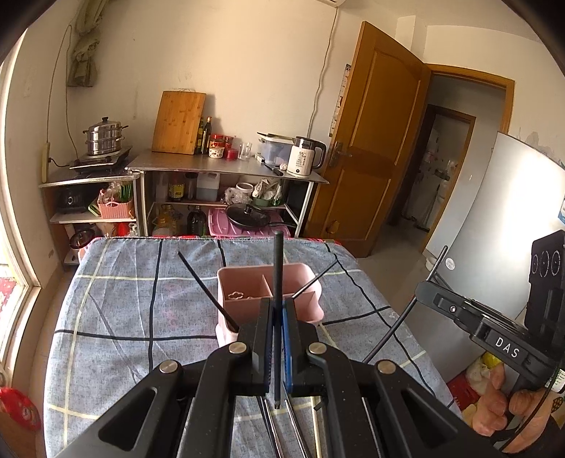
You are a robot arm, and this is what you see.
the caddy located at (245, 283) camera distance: 34 cm
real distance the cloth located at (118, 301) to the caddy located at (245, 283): 28 cm
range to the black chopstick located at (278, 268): 11 cm
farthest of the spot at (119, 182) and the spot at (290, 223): the spot at (290, 223)
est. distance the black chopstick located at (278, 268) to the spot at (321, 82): 182 cm
